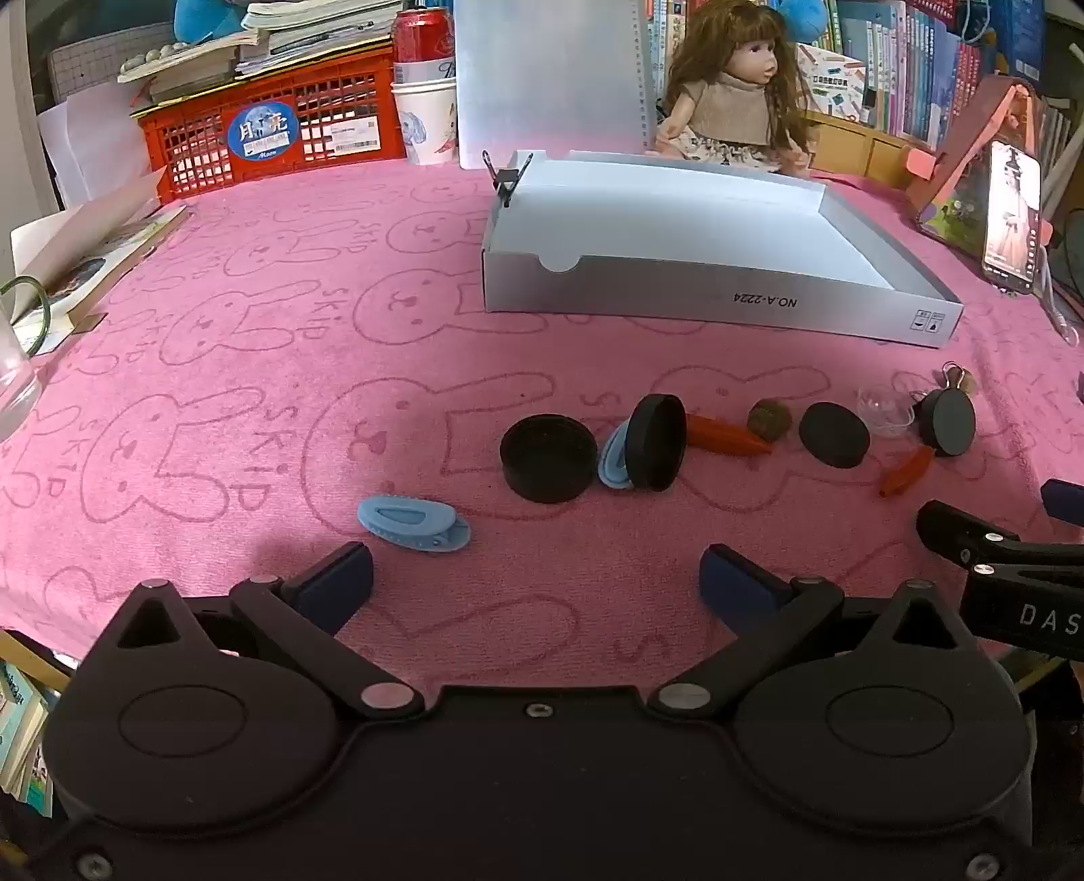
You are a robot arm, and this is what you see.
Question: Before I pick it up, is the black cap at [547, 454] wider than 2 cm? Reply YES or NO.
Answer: YES.

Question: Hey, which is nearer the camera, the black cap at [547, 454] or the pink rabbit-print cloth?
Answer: black cap

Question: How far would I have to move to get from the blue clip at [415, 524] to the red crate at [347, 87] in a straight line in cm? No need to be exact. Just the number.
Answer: 57

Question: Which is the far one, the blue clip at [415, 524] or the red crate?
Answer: red crate

